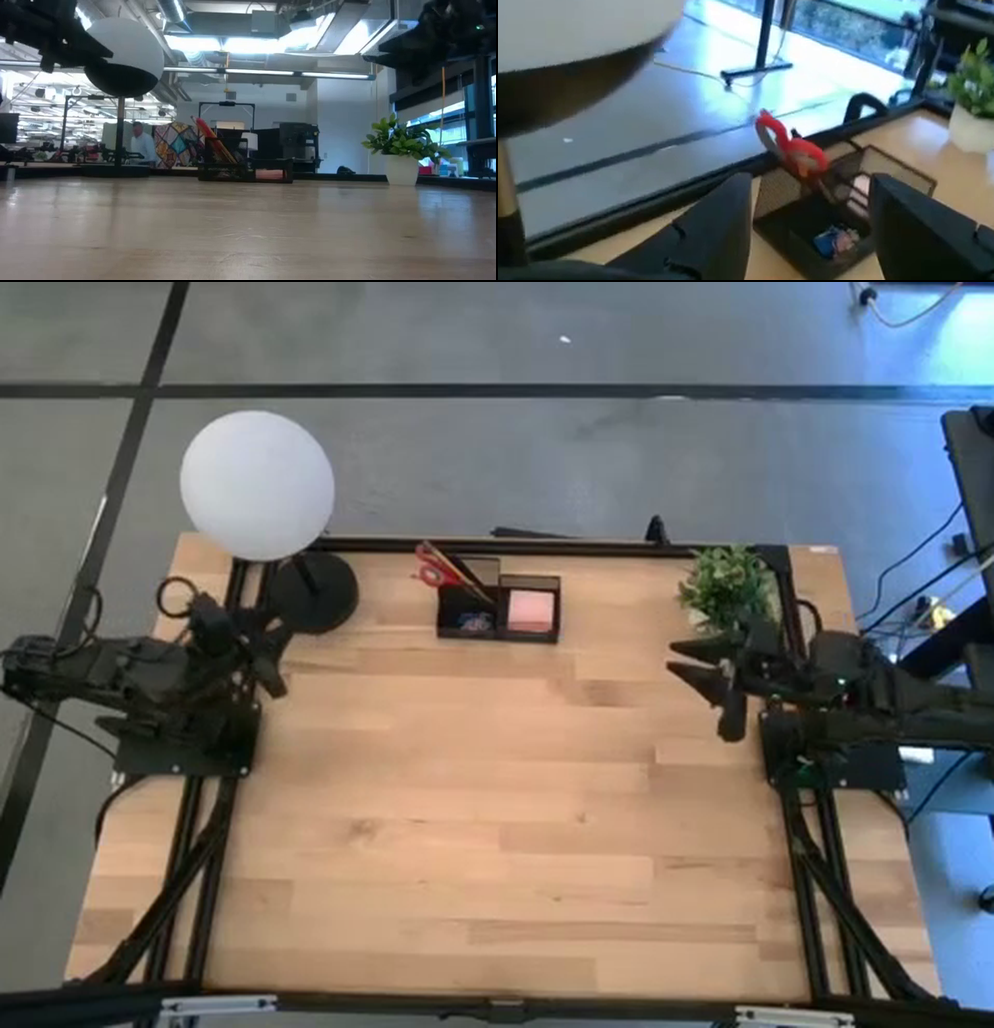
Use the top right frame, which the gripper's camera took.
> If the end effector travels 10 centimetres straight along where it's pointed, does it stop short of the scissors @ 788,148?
yes
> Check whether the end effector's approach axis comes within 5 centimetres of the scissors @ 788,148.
no
